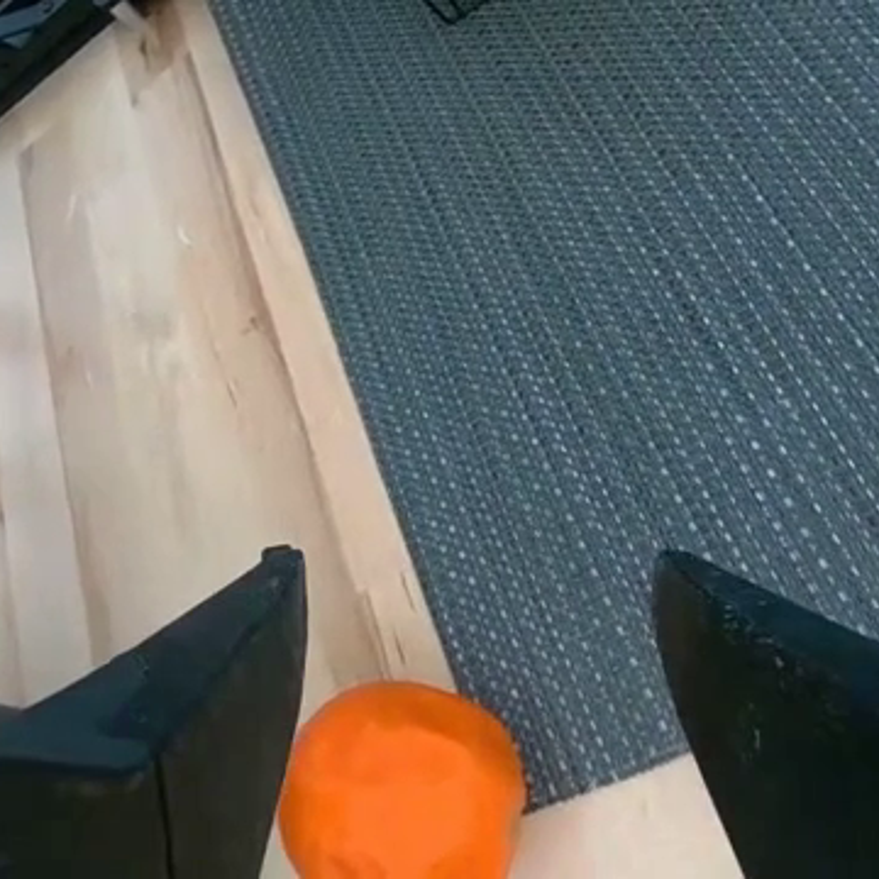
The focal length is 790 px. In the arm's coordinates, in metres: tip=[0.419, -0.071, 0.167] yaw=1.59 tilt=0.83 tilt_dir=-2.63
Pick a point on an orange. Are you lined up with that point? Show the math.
Orange: at (401, 780)
Going straight down, the gripper lands at: (692, 663)
Gap right in the image ≈ -0.071 m
Gap up in the image ≈ -0.033 m
Image right, in the arm's axes = (cos(yaw), sin(yaw)) = (cos(1.59), sin(1.59)) = (-0.019, 1.000)
Image up, in the arm's axes = (-sin(yaw), cos(yaw)) = (-1.000, -0.019)
Move = gap right × image right + gap up × image up = -0.071 × (-0.019, 1.000) + (-0.033) × (-1.000, -0.019) = (0.034, -0.070) m
New position = tip + move = (0.419, -0.071) + (0.034, -0.070) = (0.453, -0.141) m
Distance to move = √(0.034² + (-0.070)²) = 0.078 m
Lined up (within 0.02 m)? 0.078 ≥ 0.02, so no
